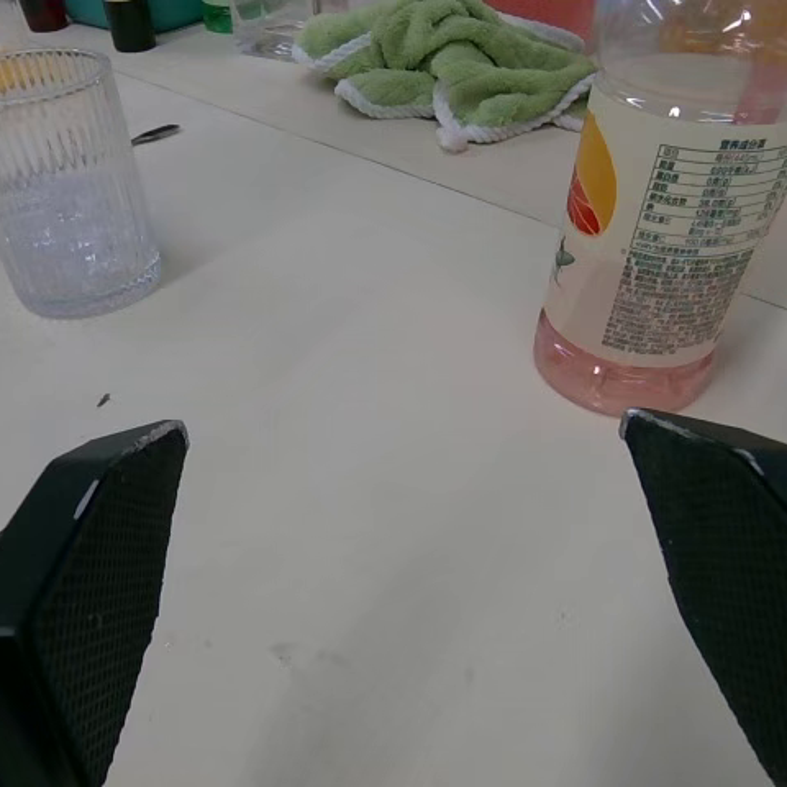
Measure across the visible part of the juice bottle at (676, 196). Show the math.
Real size ~ 5.5 cm
Edge pixels: (573, 176), (774, 215)
Size in the image = sqrt((774 - 573)**2 + (215 - 176)**2) = 205 px
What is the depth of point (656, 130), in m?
0.16
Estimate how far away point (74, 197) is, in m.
0.25
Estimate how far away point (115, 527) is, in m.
0.07
